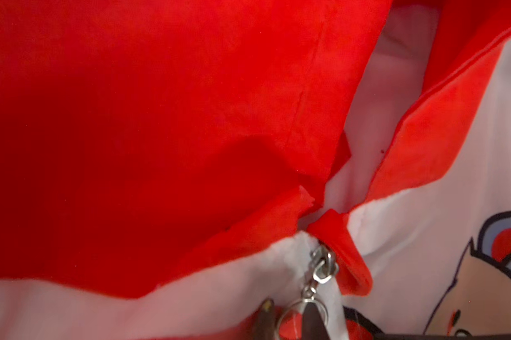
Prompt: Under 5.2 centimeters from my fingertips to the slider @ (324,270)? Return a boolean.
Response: true

